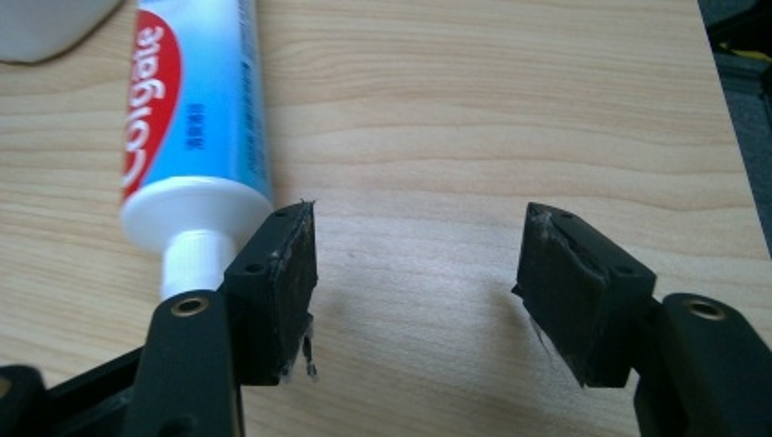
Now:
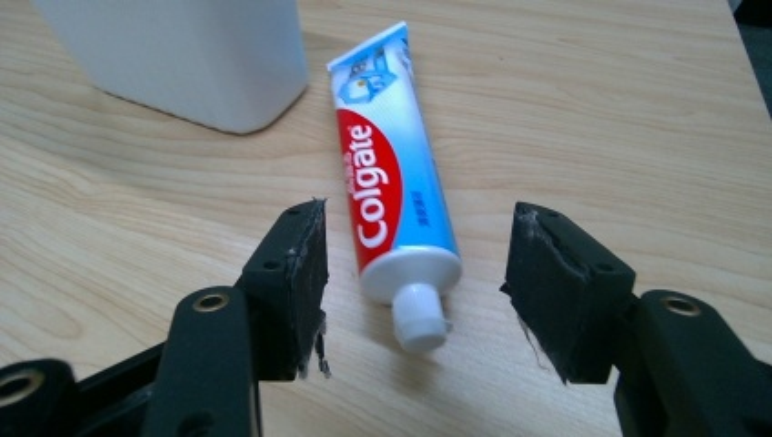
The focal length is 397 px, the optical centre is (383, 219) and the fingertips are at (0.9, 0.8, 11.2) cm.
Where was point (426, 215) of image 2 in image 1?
[202, 135]
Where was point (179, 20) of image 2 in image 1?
out of view
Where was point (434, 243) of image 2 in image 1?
[210, 172]
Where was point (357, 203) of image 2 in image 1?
[126, 129]
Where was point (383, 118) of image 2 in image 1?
[181, 14]
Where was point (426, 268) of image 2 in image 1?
[205, 208]
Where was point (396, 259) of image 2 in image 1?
[152, 198]
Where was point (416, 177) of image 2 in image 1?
[203, 85]
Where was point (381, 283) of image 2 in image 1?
[144, 231]
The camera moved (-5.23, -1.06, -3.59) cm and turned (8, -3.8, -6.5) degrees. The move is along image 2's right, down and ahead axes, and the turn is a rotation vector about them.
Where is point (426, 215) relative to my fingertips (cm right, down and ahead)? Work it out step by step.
Match in image 1: (202, 135)
Lens distortion: small
Corrected for the turn = (202, 135) rotated by (-8, 3.8, 6.5) degrees = (243, 176)
Disparity in x = 243 - 426 = -183 px
Pixels from centre = 243 - 383 = -140 px
Depth = (focal length · move right - pixels from centre · move ahead) / disparity = (397 · (-5.23) - (-140) · (-3.59)) / (-183) = (-2076.31 - 502.6) / (-183) = -2578.91 / (-183) = 14.1 cm
Right of the camera = (x - centre x) · depth / focal length = (426 - 383) · 14.1 / 397 = 1.5 cm
Down from the camera = (y - centre y) · depth / focal length = (215 - 219) · 14.1 / 397 = -0.1 cm
Offset = (right, down, depth) - fingertips = (1.5, -0.1, 14.1) - (0.9, 0.8, 11.2) = (0.6, -0.9, 2.9) cm
Would the fingertips close on that exact spot? no
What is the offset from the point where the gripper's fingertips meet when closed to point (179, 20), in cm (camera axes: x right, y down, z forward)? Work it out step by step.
Match in image 1: out of view, so can't triangulate
Estimated depth ≈ 16.9 cm
Right of the camera ≈ -8.8 cm
Down from the camera ≈ -8.6 cm
Offset = (right, down, depth) - fingertips = (-8.8, -8.6, 16.9) - (0.9, 0.8, 11.2) = (-9.7, -9.4, 5.7) cm
Would the fingertips close on that exact spot? no
